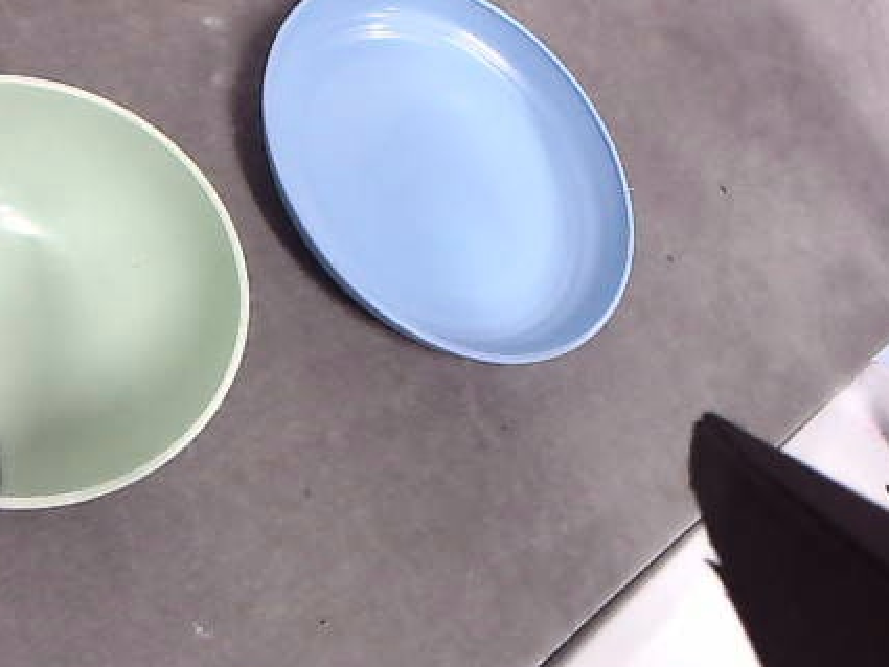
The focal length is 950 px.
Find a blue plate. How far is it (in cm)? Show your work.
Position in the image: (446, 166)
Edge pixels: (291, 13), (602, 324)
Apparent size = √((602 − 291)² + (324 − 13)²) = 440 px
Real size ≈ 19.7 cm
Distance from the camera = focal length × real size ÷ apparent size = 950 × 19.7 ÷ 440 = 42.5 cm
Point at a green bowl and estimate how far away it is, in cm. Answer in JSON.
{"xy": [1, 254], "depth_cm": 33.2}
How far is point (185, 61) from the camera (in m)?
0.409
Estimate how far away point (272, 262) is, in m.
0.385
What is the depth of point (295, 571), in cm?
33.5
